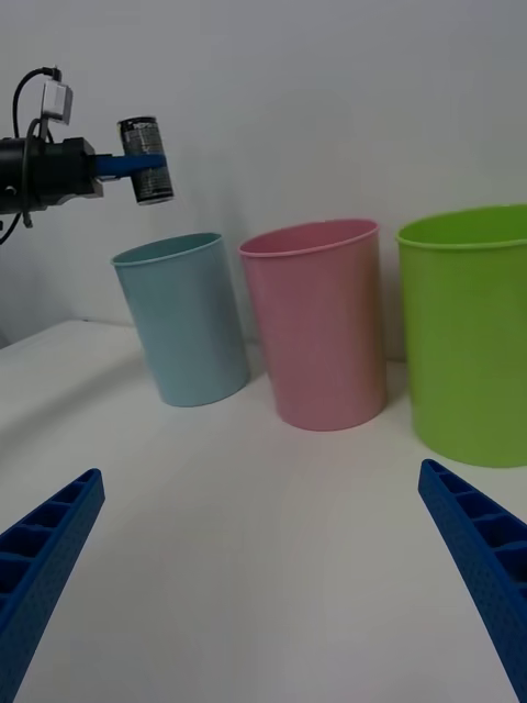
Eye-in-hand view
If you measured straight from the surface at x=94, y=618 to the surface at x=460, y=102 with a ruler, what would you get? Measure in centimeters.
57.8

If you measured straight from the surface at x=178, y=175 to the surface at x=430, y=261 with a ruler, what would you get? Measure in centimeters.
48.4

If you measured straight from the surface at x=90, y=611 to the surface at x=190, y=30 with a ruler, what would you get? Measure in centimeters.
66.6

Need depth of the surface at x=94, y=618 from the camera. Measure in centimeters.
35.7

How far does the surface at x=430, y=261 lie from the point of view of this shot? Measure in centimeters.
34.2

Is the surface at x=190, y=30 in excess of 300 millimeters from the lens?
Yes

